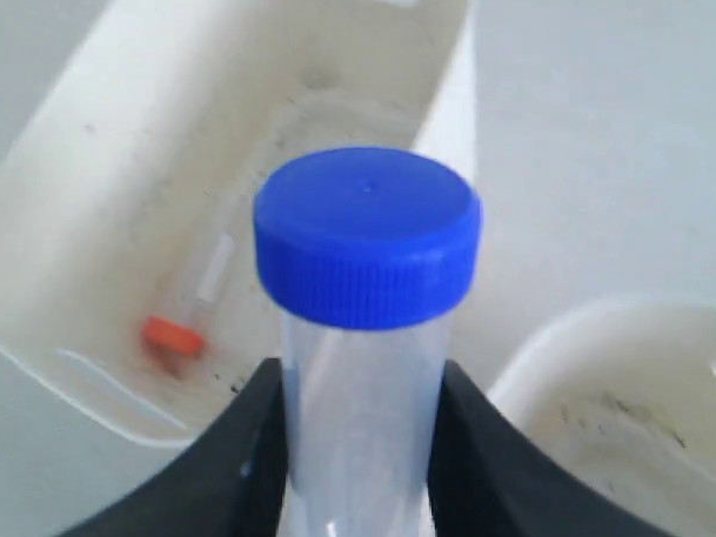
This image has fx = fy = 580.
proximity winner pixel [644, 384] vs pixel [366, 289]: Pixel [366, 289].
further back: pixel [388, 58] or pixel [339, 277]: Pixel [388, 58].
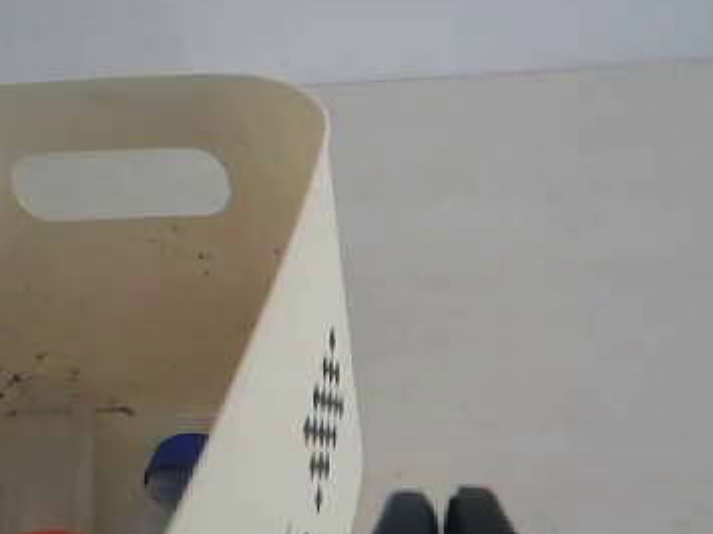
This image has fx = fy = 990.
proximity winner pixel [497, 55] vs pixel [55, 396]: Pixel [55, 396].
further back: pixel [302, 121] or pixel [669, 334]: Pixel [669, 334].
